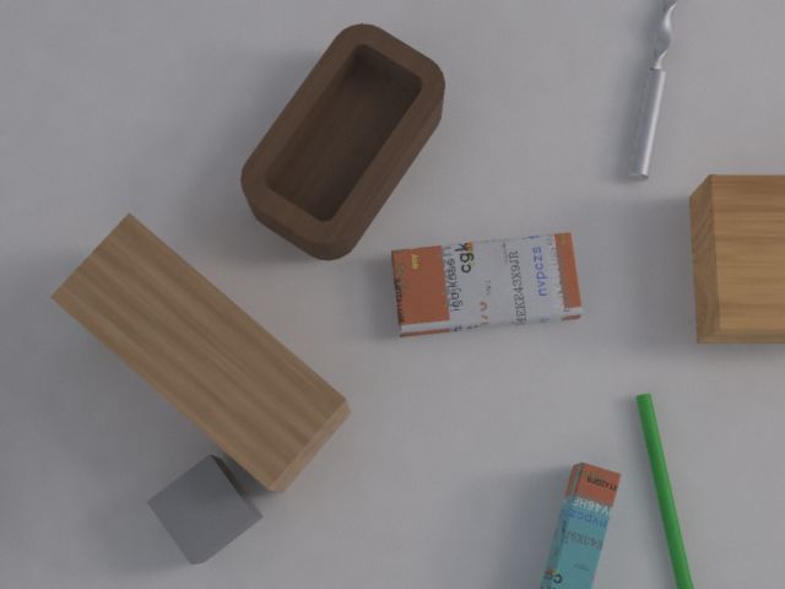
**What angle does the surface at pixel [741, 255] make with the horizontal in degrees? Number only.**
0

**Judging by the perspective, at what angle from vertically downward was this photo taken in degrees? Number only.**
12

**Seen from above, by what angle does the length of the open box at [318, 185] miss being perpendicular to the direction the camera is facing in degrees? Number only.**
57

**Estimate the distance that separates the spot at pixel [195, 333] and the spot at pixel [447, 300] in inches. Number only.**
4

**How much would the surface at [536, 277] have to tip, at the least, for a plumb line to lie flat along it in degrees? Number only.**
90

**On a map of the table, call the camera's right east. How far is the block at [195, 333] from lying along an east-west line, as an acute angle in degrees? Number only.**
40

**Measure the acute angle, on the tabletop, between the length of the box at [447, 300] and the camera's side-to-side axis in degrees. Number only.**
6

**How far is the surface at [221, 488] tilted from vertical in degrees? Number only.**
90

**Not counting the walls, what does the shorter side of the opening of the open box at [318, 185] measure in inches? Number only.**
1

